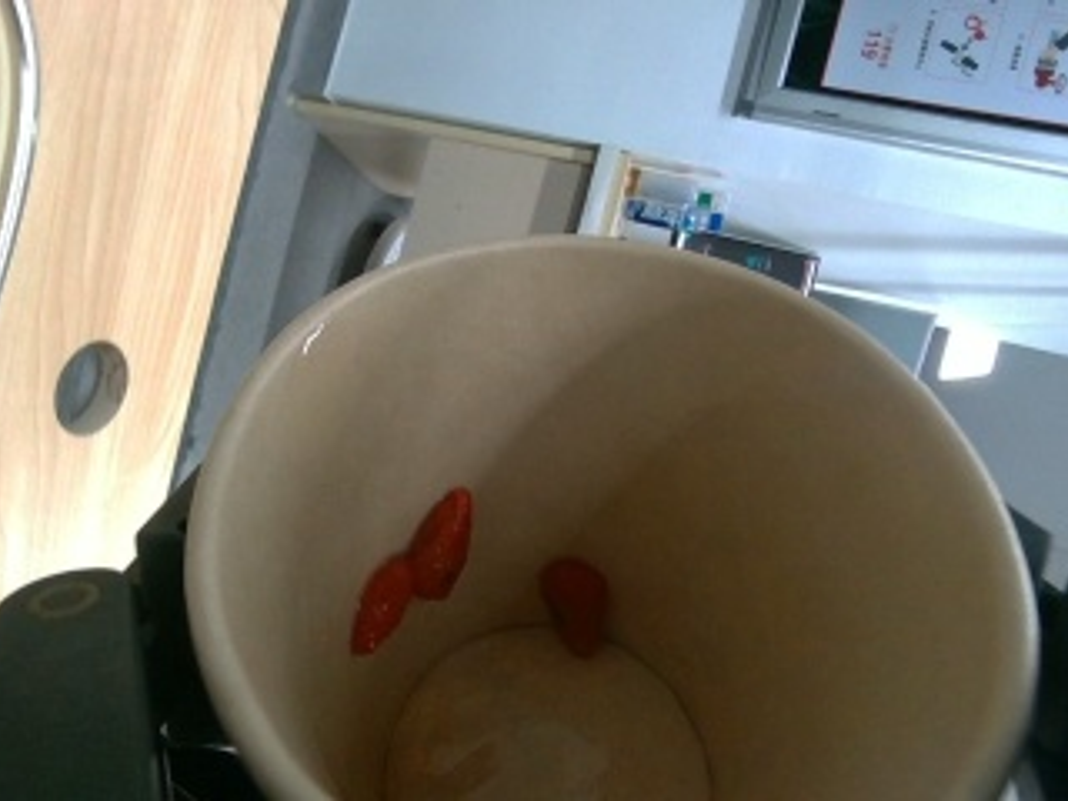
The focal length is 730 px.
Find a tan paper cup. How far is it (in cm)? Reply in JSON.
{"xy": [689, 438], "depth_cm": 10.7}
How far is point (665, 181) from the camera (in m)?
1.446
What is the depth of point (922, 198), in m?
1.292
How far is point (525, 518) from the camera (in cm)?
12.5
